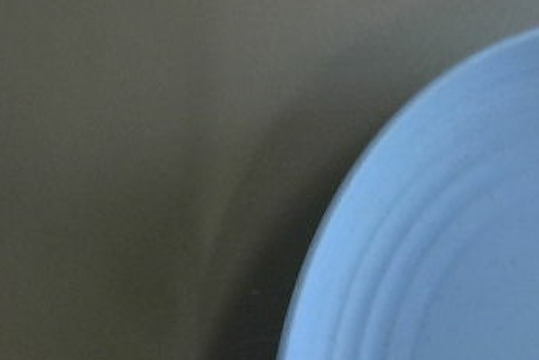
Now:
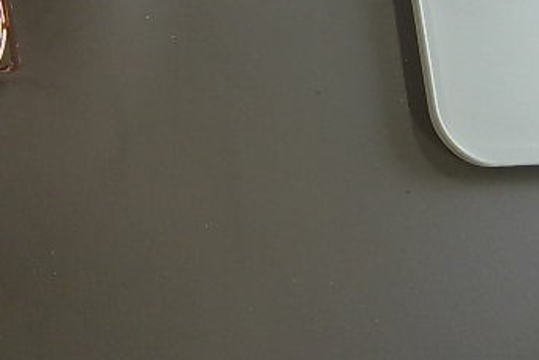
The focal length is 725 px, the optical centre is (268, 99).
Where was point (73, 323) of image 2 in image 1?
out of view
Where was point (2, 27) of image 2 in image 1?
out of view
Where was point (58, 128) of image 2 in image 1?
out of view
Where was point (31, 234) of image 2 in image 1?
out of view
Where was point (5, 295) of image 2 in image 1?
out of view
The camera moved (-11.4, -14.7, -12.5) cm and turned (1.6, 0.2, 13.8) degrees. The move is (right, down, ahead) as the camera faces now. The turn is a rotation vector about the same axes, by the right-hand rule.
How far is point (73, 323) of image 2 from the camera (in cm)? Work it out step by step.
In image 1: out of view, so can't triangulate
Depth ≈ 33.0 cm
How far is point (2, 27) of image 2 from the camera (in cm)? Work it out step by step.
In image 1: out of view, so can't triangulate
Depth ≈ 30.1 cm
